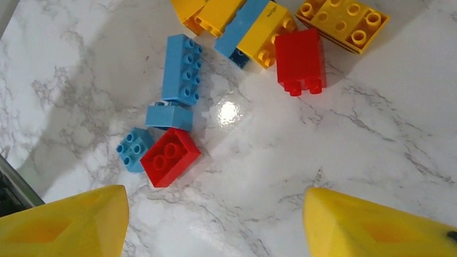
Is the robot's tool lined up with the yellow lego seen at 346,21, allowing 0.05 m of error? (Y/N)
N.
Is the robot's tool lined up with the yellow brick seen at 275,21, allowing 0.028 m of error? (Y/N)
N.
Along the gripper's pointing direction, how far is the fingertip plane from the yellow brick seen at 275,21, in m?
0.17 m.
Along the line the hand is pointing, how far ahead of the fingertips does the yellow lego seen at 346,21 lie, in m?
0.16 m.
